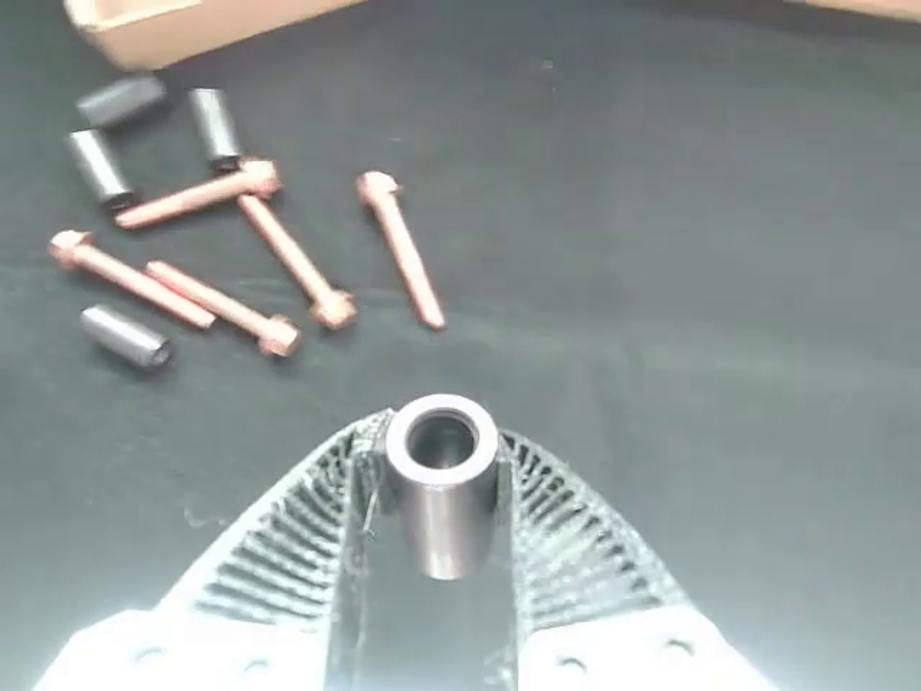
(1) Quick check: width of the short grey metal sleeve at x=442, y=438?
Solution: 1.9 centimeters.
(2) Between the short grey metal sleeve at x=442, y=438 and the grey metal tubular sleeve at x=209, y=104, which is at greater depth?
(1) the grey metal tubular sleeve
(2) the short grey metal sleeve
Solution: 1
